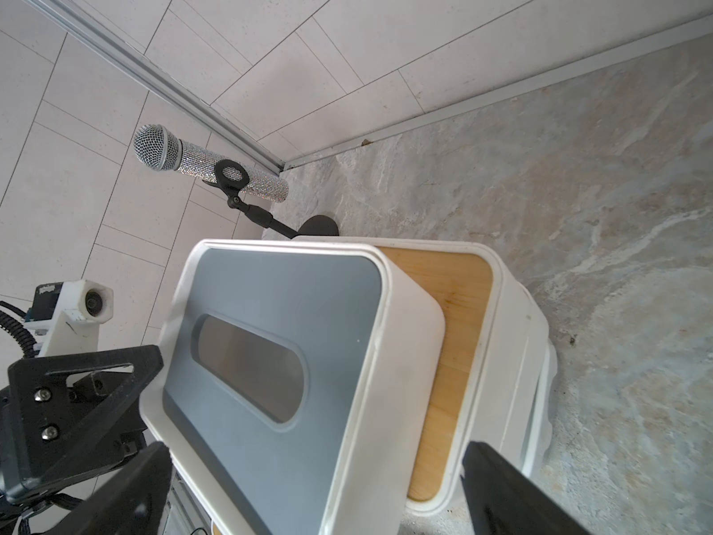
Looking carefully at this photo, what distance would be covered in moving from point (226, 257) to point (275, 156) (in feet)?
2.020

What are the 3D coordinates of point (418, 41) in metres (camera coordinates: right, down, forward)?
(0.072, -0.262, 0.403)

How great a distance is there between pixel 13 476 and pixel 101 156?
0.557 m

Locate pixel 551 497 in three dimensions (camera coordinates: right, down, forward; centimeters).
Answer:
(16.7, 18.6, 27.5)

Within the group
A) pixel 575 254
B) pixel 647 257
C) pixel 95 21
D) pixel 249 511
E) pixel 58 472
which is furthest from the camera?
pixel 95 21

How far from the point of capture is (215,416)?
0.165 metres

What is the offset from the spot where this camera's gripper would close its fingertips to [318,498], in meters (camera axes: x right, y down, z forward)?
(-0.003, 0.029, 0.021)

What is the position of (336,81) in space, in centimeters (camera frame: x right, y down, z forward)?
(-3.8, -27.8, 49.8)

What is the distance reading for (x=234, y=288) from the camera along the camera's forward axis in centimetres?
18.5

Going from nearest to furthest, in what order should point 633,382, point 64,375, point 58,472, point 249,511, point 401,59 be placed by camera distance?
point 249,511 < point 58,472 < point 64,375 < point 633,382 < point 401,59

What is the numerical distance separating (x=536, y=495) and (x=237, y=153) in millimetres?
773

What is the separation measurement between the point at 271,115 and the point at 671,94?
562 mm

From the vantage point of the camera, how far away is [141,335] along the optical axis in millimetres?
577

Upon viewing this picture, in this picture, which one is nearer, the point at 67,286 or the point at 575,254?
the point at 67,286

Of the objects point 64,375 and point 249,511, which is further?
point 64,375

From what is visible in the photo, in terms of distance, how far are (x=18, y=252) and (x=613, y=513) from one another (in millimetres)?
816

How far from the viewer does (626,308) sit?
0.953ft

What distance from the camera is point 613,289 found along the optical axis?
0.983 feet

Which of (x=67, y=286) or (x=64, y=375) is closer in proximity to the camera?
(x=64, y=375)

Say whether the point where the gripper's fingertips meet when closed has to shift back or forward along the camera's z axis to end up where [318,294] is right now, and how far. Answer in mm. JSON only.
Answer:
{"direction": "forward", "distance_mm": 48}

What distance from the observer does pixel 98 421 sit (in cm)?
16.8

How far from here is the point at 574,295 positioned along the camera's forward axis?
0.315 meters

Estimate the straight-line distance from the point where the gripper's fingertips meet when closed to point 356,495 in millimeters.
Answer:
31

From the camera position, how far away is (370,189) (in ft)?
1.743

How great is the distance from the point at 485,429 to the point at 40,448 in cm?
25.6

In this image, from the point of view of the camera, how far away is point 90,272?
509mm

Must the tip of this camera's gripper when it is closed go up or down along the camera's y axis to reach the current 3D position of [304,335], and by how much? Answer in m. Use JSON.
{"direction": "up", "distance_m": 0.025}
